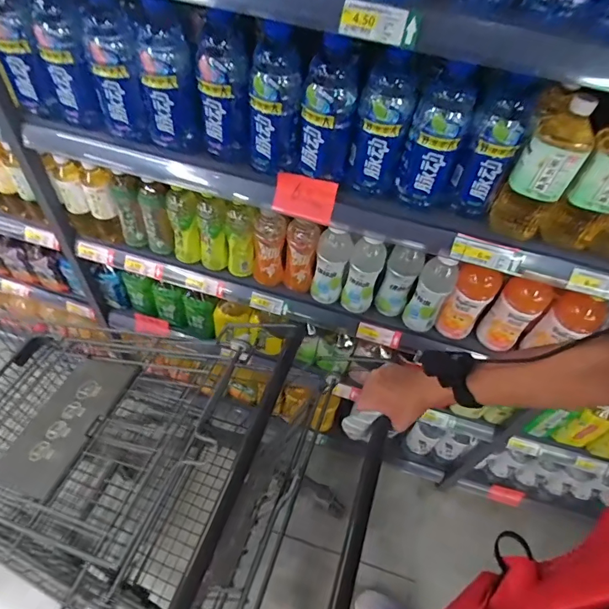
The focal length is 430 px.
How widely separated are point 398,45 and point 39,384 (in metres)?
0.973

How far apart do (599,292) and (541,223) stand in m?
0.156

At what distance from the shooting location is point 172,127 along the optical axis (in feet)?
2.399

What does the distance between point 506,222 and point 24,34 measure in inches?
34.23

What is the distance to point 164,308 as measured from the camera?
1.188 m

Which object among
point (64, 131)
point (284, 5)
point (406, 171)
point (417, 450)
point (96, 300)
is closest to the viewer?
point (284, 5)

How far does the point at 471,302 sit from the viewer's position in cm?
84.0

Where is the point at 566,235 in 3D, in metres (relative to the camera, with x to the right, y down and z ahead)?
(0.433, -0.114, 0.702)

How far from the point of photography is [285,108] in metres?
0.663

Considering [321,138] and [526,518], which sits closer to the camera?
[321,138]

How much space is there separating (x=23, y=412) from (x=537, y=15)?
44.74 inches

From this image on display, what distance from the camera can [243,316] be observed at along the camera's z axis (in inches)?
44.52

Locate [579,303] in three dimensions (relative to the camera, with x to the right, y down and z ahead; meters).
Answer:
(0.517, -0.003, 0.799)

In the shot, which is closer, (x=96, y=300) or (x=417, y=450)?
(x=96, y=300)

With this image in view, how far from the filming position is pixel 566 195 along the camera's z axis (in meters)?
0.651

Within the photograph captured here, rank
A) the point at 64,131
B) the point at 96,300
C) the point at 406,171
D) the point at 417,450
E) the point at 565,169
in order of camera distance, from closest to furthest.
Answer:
the point at 565,169
the point at 406,171
the point at 64,131
the point at 96,300
the point at 417,450

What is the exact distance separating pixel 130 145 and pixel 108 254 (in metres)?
0.350

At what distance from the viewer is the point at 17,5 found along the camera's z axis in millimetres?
683

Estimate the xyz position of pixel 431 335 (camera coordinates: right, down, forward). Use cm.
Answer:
(28.4, 7.0, 95.3)

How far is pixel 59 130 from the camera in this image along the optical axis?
818mm

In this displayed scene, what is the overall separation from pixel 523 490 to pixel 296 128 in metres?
1.396

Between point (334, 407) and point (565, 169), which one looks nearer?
point (565, 169)

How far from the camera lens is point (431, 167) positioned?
2.179 ft
